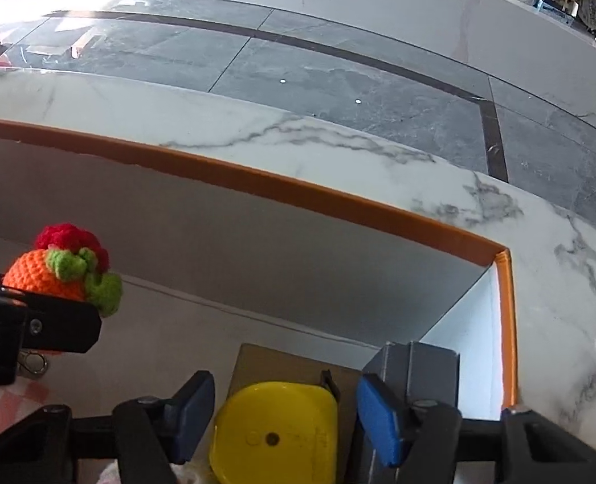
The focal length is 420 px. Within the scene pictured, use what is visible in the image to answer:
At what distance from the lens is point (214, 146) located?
0.332m

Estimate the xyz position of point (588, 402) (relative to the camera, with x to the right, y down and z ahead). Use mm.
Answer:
(211, 109, 238)

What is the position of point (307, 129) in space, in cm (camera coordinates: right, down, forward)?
(0.8, -9.7, 35.9)

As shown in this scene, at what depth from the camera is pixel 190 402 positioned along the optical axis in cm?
10.2

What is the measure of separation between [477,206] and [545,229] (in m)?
0.072

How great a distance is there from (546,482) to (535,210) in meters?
0.353

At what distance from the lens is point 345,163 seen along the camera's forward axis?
1.113 feet

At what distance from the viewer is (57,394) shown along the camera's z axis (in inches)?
7.42

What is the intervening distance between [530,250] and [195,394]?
0.309m

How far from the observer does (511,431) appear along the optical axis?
0.075 metres

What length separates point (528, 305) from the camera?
28.4cm

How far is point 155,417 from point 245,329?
0.135 m

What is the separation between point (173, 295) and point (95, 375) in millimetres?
64

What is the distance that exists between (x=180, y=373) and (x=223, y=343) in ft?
0.095

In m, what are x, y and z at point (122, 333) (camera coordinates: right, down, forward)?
(-0.097, 0.049, 0.217)

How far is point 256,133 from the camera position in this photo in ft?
1.144

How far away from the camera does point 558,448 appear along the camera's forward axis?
0.066m

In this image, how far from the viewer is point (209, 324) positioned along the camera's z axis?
228mm
